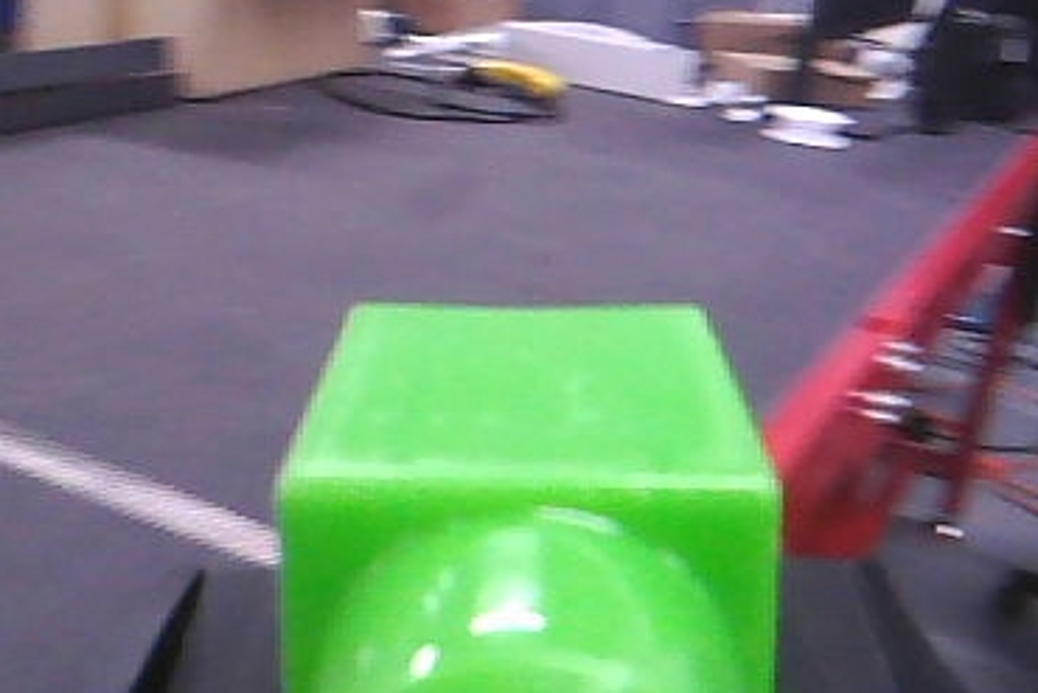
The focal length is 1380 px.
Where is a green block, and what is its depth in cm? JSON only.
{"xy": [528, 503], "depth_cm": 9.1}
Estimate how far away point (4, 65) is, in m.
1.40
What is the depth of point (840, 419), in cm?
107.3
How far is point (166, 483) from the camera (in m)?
0.80
